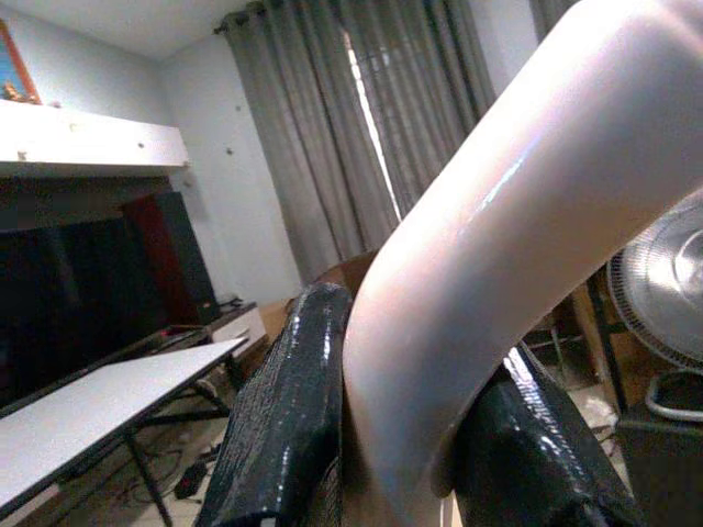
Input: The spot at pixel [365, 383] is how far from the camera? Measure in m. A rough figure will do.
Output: 0.06 metres
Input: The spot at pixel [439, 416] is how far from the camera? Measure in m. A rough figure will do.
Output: 0.06 metres
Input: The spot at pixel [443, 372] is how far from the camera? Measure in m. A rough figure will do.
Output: 0.06 metres
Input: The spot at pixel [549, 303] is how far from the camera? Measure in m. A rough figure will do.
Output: 0.06 metres
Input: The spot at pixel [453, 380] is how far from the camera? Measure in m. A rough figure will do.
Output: 0.06 metres
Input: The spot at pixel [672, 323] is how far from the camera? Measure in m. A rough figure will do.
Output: 0.86 metres
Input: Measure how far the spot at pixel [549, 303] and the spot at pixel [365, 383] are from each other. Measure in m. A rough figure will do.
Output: 0.03 metres
